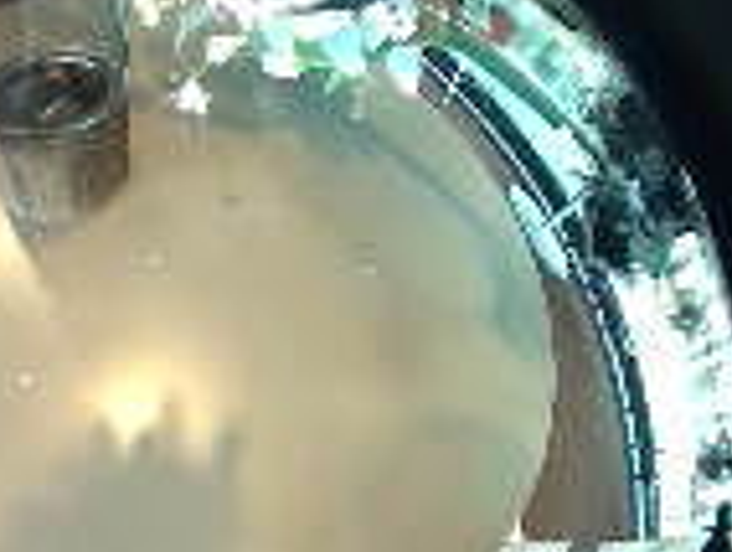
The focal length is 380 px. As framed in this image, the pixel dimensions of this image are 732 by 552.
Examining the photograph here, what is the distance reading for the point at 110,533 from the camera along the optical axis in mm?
171

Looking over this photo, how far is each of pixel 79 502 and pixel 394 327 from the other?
0.301 meters

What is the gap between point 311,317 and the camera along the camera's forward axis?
1.111 ft

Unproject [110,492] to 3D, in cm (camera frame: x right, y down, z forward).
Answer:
(-14.5, 13.0, 18.4)

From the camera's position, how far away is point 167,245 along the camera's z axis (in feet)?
0.987

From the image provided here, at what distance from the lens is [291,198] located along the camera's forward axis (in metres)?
0.398

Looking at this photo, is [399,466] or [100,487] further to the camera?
[399,466]

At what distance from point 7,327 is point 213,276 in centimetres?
16.4

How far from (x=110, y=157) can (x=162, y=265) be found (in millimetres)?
92

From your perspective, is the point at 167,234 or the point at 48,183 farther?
the point at 167,234

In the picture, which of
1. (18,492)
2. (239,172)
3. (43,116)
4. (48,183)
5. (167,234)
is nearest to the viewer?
(18,492)

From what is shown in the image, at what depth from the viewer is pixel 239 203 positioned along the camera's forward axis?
0.362 m

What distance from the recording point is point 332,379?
32.2 centimetres

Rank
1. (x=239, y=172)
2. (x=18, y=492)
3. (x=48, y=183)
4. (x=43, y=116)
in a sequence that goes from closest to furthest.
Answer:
(x=18, y=492) → (x=43, y=116) → (x=48, y=183) → (x=239, y=172)

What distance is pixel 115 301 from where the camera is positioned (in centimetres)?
25.2

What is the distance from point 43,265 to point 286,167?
0.828 ft

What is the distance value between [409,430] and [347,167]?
0.268 m

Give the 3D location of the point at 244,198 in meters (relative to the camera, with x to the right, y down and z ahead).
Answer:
(-0.097, -0.070, 0.368)

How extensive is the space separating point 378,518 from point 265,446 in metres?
0.111

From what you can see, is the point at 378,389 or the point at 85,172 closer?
the point at 85,172

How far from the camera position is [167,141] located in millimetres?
366

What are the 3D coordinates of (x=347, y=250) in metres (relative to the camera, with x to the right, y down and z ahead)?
(-0.015, -0.022, 0.401)

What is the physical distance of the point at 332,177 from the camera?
447 millimetres
